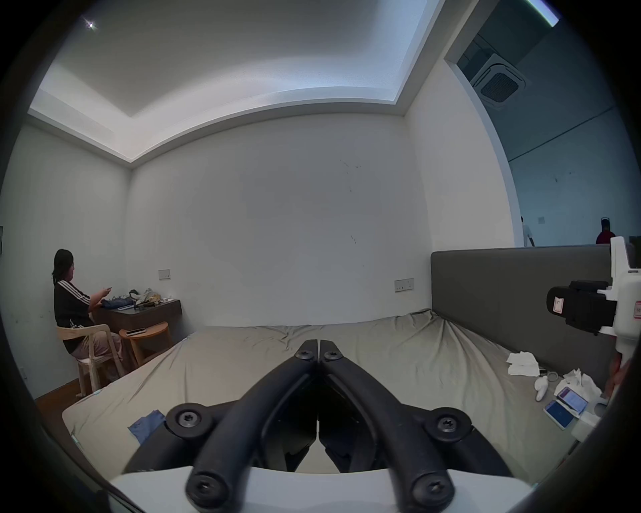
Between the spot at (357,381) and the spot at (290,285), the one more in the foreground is the spot at (357,381).
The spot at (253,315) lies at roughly 4.8 feet from the camera.
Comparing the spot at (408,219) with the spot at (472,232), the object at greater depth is the spot at (408,219).
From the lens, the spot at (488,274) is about 2.4 feet away.
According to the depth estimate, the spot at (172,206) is 4.8 feet from the camera.
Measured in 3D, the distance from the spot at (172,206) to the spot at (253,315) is 4.4 feet.
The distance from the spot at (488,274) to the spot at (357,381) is 3.6 feet.
